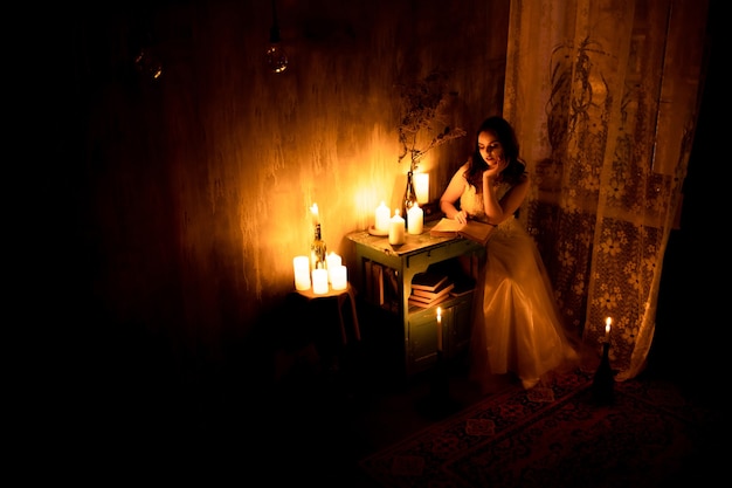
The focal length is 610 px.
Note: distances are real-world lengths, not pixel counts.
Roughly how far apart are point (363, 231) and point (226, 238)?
853 millimetres

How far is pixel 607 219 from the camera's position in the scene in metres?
3.43

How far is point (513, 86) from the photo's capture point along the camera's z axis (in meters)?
3.80

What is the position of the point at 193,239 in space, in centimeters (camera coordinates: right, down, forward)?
(-83, -2, 295)

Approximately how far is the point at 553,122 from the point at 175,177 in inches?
86.8

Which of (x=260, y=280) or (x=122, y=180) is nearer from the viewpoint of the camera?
(x=122, y=180)

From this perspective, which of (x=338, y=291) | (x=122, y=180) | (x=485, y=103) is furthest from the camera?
(x=485, y=103)

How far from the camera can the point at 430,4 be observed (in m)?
3.50

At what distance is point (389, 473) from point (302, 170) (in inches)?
61.5

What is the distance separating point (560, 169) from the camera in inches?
146

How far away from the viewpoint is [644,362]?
346cm

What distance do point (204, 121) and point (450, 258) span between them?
62.2 inches

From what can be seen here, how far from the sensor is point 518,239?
11.9ft

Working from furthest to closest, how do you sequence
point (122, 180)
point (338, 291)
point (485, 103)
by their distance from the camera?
point (485, 103) → point (338, 291) → point (122, 180)

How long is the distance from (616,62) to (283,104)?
5.81 ft

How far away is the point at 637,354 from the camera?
3422mm

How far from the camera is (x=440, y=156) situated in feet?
12.5

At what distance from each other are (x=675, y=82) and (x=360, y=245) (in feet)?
5.92

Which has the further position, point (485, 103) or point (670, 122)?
point (485, 103)

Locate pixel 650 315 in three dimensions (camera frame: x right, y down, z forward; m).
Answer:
(1.55, 0.39, 3.33)

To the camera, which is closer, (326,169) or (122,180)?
(122,180)

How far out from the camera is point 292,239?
3281mm

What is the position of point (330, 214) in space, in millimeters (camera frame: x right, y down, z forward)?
(-199, -163, 3412)
